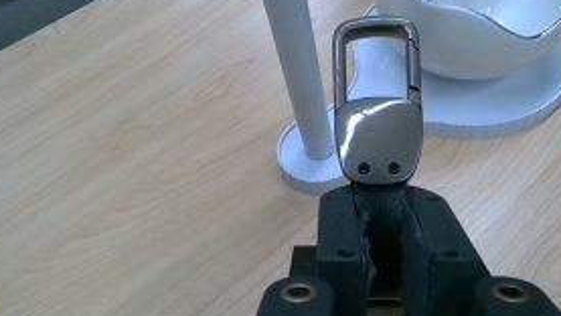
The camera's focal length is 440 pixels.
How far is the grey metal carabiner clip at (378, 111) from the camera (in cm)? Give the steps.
Physical span ≈ 4.2 cm
Opposite edges: (378, 17), (378, 183)
Apparent span = 183 - 17 = 166 px
Distance from the camera = focal length × physical span / apparent span = 440 × 4.2 / 166 = 11.1 cm
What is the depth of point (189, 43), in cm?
38.4
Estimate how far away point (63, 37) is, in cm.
40.5
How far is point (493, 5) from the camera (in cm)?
33.2
